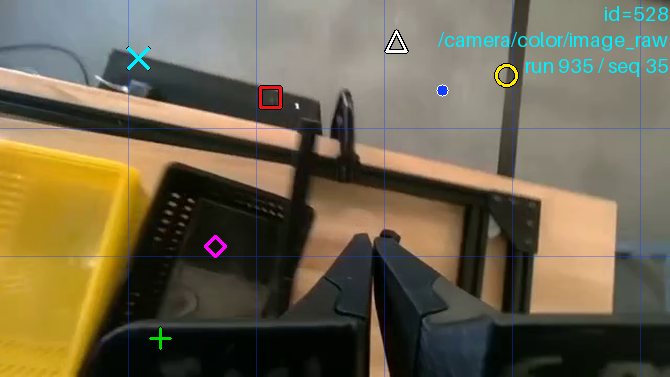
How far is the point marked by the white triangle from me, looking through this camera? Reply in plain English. Estimated at 1422mm.
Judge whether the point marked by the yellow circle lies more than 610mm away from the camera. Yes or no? Yes.
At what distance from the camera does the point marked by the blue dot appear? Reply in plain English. I'd say 1417mm.
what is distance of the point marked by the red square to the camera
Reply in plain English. Maybe 852mm.
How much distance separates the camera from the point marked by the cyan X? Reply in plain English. Its depth is about 808mm.
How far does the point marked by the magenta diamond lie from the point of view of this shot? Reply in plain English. Roughly 312mm from the viewpoint.
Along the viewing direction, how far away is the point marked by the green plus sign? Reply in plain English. 34mm, roughly.
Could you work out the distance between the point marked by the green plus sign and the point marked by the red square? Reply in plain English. roughly 869mm
